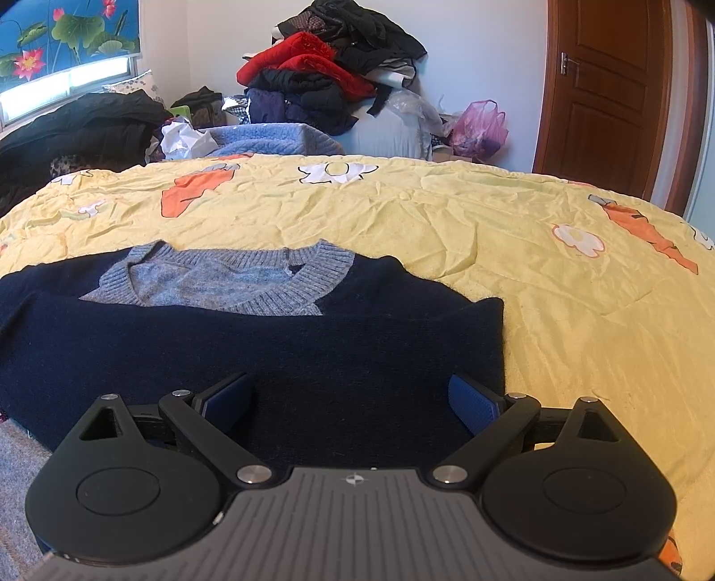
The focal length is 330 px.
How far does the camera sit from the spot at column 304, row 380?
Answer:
14.7 cm, roughly.
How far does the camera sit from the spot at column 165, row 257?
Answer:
24.9 cm, roughly.
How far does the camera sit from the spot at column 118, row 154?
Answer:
58.7 cm, roughly.
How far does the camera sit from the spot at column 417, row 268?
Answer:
23.1 cm, roughly.
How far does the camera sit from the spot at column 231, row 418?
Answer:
10.9 cm, roughly.
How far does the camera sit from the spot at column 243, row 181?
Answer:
39.0 cm, roughly.
